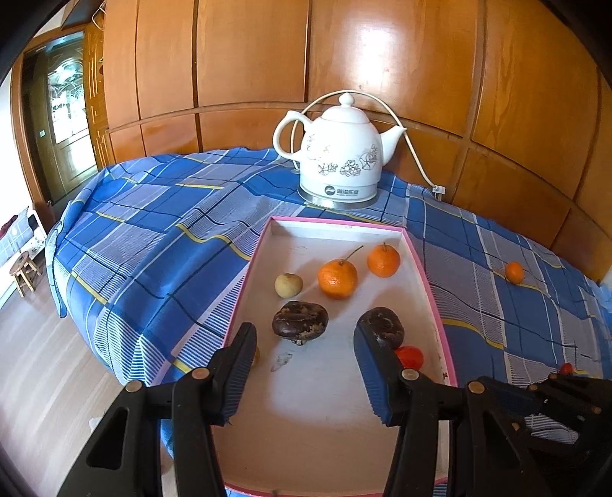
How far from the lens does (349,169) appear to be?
34.3 cm

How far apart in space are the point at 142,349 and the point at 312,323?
0.515ft

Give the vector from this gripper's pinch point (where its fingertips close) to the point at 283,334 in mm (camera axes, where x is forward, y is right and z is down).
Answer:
(52, -17, 20)

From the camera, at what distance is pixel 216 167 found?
552 mm

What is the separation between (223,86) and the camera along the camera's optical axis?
50.0cm

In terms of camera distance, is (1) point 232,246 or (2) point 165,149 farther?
(2) point 165,149

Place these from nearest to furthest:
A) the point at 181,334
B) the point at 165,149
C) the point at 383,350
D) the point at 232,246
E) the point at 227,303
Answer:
the point at 383,350
the point at 181,334
the point at 227,303
the point at 232,246
the point at 165,149

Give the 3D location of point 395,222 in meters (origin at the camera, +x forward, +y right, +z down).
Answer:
(0.358, 0.149, -0.072)

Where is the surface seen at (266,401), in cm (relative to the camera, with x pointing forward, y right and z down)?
(16.3, -3.0, 10.7)

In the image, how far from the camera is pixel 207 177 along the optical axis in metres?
0.494

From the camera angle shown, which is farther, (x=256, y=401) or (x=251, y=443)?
(x=256, y=401)

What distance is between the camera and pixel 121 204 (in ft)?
1.382

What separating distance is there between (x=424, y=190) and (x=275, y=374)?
51.7 centimetres

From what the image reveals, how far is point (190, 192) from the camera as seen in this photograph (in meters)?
0.439

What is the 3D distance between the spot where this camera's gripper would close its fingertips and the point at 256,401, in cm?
8.8

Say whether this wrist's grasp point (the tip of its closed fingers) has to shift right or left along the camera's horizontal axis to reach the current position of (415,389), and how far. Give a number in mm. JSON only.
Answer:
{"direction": "right", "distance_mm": 38}

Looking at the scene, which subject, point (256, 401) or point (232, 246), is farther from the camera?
point (232, 246)

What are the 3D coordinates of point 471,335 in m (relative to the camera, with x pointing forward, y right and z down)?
(0.200, 0.182, 0.074)

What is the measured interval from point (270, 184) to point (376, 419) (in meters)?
0.423

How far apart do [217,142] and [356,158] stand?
520 millimetres

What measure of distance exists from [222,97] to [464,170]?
2.227 ft

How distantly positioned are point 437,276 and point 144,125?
3.613 ft

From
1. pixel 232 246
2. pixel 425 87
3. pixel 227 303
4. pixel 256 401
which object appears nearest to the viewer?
pixel 256 401

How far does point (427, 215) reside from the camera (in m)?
0.396

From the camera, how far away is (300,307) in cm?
20.5

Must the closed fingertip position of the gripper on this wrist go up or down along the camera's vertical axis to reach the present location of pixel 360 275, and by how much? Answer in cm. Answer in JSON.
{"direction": "up", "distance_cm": 2.4}

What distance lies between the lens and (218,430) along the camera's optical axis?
0.460ft
